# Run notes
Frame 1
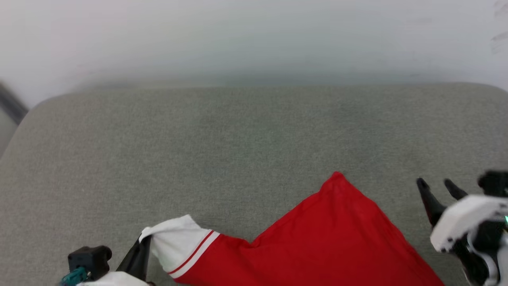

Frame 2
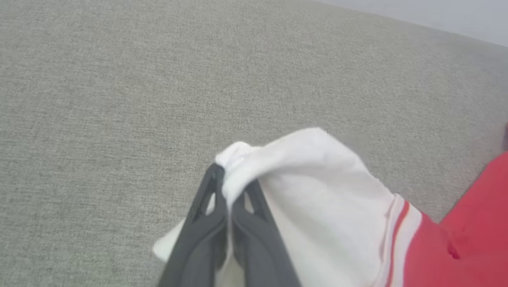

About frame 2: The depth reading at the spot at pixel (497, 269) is twenty-one centimetres.
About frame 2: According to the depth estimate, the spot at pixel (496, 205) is twenty-five centimetres from the camera.
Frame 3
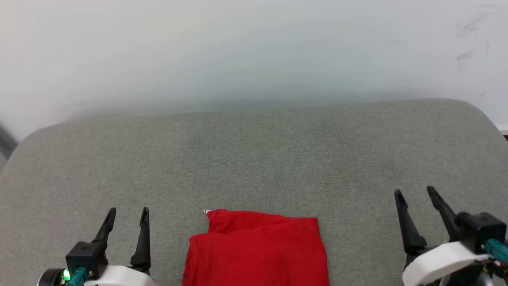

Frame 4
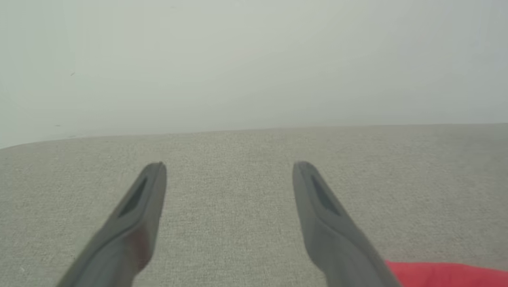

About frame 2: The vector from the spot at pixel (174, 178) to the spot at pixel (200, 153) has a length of three centimetres.
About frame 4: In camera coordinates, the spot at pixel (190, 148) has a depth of forty-four centimetres.
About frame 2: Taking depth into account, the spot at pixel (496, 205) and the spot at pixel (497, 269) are six centimetres apart.
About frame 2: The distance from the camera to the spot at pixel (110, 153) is twenty centimetres.
